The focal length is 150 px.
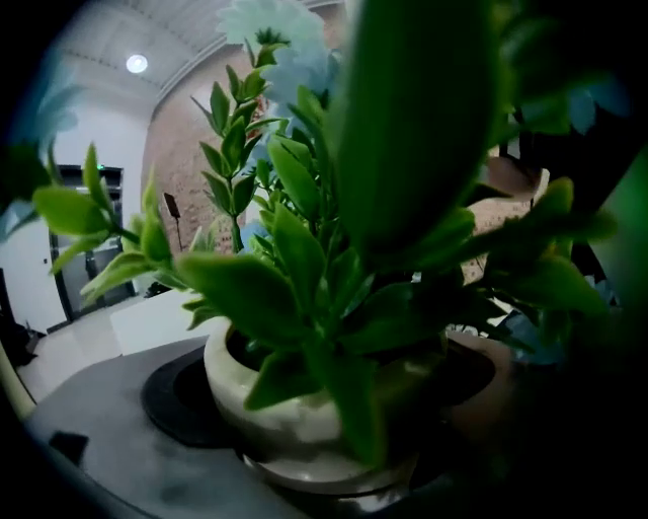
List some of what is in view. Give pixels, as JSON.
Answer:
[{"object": "pot", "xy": [289, 410]}]

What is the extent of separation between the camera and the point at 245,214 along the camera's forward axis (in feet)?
5.46
